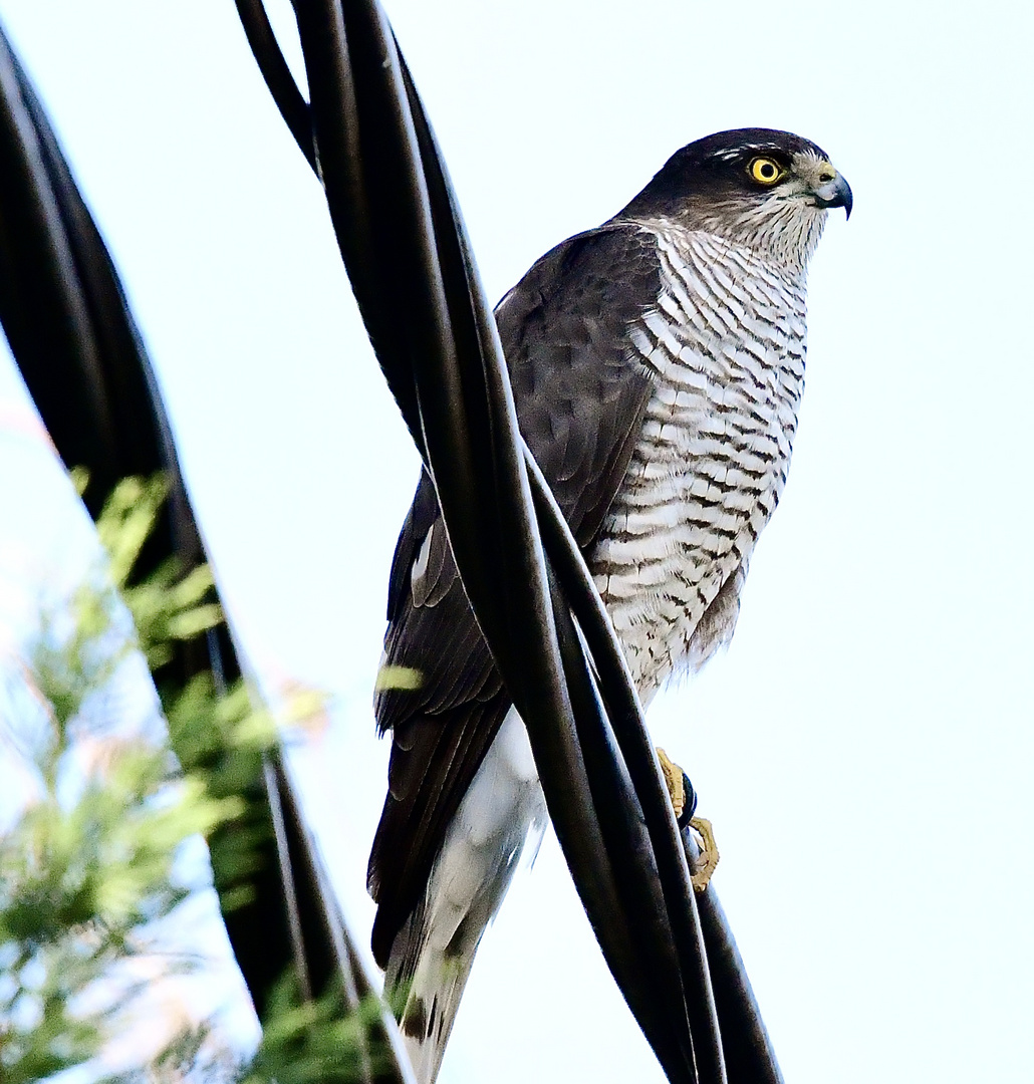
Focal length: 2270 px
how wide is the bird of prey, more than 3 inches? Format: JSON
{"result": true}

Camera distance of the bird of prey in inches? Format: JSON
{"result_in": 27.4}

